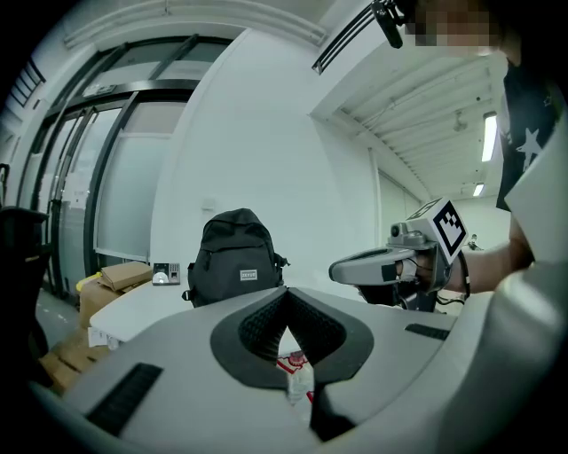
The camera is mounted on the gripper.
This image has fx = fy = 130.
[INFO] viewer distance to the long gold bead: no long gold bead in this image
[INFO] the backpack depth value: 401 mm
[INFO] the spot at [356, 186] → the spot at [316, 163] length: 629 mm
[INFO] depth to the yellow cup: no yellow cup in view
